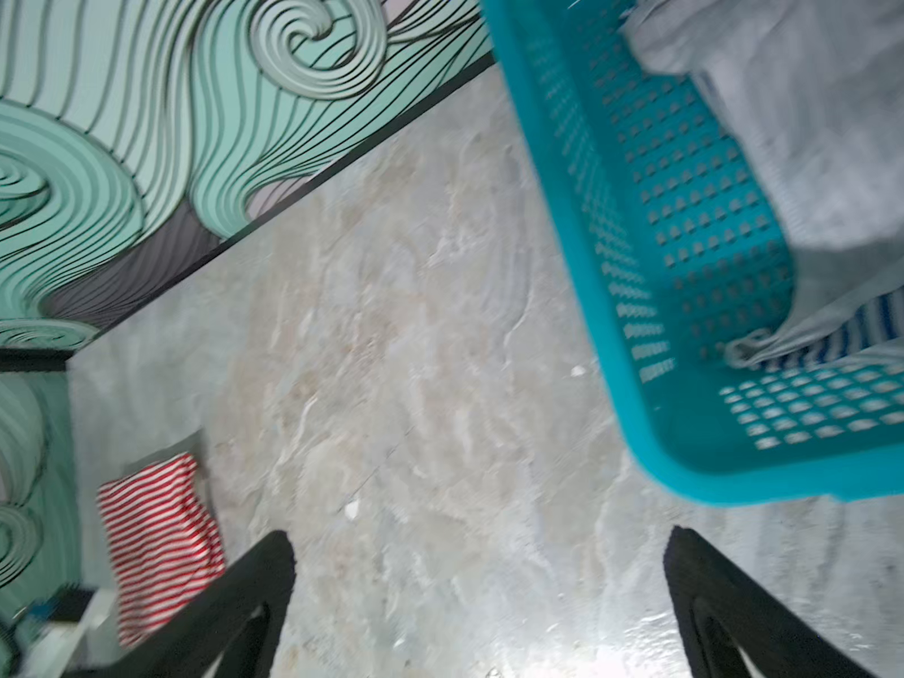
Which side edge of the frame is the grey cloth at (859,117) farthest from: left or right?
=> Left
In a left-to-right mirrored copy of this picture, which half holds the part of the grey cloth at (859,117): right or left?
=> Left
